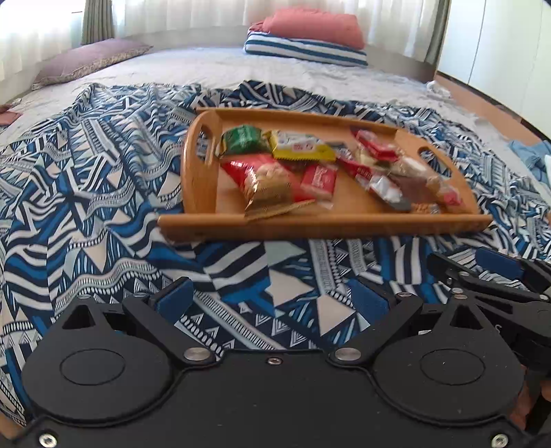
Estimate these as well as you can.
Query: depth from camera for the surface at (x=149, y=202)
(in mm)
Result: Approx. 222 millimetres
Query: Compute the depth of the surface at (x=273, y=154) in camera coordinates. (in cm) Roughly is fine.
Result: Approx. 27 centimetres
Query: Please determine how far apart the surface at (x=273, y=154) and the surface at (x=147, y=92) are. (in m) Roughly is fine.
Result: Approx. 0.43 metres
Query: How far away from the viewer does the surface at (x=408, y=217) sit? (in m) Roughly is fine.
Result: Approx. 0.22 metres
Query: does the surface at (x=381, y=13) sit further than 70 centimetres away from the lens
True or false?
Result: True
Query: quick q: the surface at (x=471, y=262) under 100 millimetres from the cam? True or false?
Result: False
